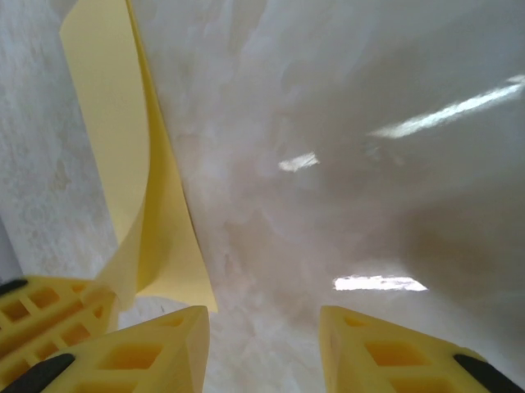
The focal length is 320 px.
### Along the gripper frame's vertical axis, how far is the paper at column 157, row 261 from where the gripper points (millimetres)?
58 millimetres down

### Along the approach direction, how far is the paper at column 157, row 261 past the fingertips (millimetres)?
107 millimetres

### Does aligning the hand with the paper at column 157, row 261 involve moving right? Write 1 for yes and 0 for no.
0

